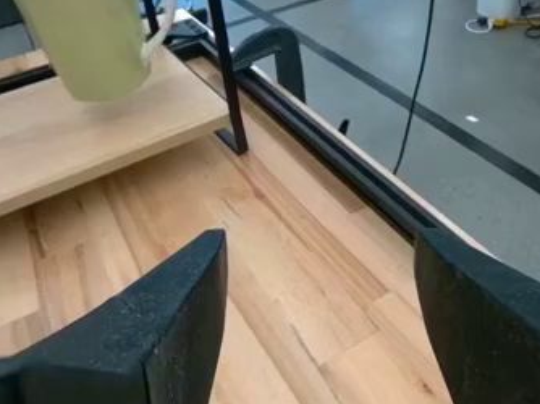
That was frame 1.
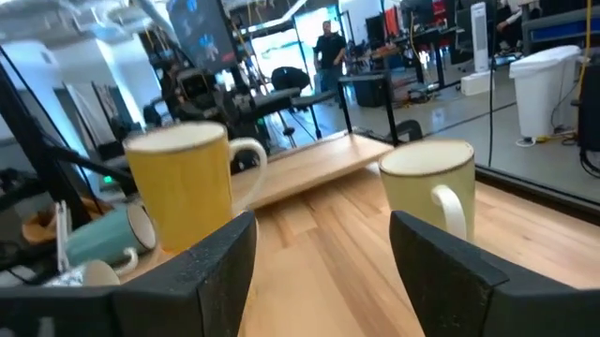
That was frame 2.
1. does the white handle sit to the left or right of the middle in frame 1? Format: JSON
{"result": "left"}
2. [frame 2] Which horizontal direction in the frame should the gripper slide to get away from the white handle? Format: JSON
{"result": "left"}
